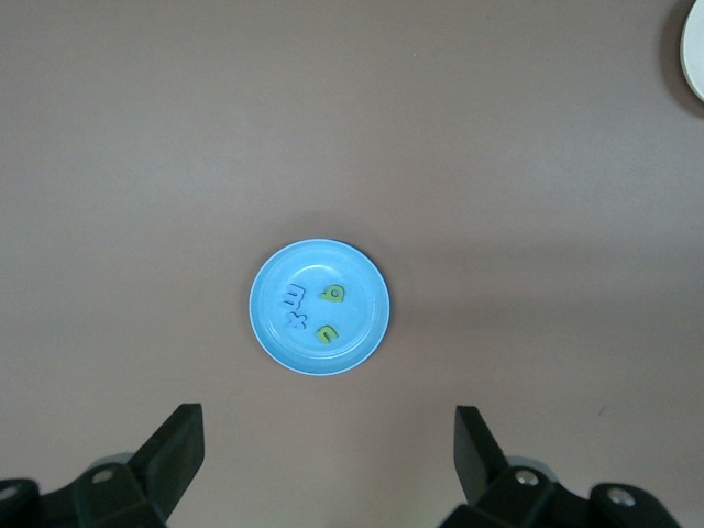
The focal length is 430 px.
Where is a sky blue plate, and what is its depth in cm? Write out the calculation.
Location: (365, 315)
Edge pixels: (249, 307), (389, 307)
Span in the image = 389 - 249 = 140 px
Actual span ~ 20.0 cm
Depth = focal length * actual span / span in the image = 430 * 20.0 / 140 = 61.4 cm
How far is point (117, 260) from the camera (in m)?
0.62
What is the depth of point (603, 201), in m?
0.61
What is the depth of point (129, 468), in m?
0.11
